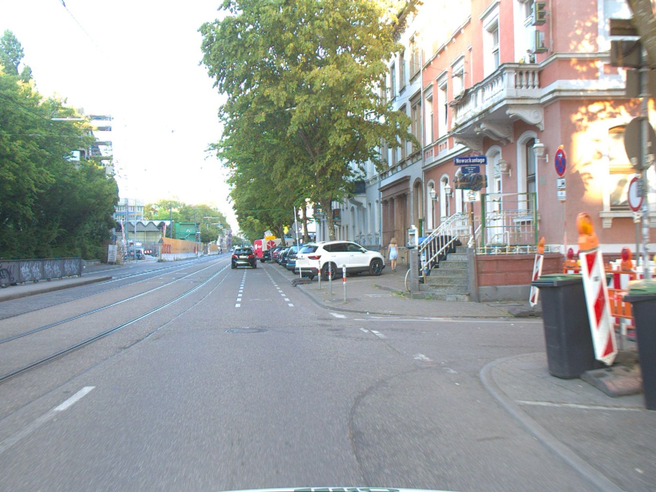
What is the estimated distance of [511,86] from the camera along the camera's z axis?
17471mm

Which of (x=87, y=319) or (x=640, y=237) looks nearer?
(x=87, y=319)

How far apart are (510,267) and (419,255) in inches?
97.1

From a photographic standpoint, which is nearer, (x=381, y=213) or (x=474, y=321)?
(x=474, y=321)

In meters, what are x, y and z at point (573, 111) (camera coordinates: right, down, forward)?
(5.95, -3.10, 16.16)

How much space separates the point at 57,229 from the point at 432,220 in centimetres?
3217

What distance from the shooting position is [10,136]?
3866 cm

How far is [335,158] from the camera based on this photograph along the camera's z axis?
96.5 ft

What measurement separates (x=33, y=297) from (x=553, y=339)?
1858 centimetres

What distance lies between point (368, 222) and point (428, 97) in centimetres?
1699

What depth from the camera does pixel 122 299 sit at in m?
19.5

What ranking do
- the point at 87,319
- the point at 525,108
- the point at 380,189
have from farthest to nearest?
the point at 380,189 → the point at 525,108 → the point at 87,319

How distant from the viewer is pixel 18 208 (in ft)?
136

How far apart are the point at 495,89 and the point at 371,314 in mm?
7750

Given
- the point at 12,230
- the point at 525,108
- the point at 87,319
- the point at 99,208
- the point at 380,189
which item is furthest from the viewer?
the point at 99,208

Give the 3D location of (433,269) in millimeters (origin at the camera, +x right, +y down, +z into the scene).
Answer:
(2832, 611, 17930)

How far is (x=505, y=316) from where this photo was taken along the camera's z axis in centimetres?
1434

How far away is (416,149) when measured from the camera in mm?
34733

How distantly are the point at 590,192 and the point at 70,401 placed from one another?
13.9 metres

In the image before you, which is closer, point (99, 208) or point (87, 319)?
point (87, 319)

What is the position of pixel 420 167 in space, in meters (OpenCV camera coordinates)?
(4.62, -3.75, 33.18)

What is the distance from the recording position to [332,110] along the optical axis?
26.5 metres

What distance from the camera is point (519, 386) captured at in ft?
23.2
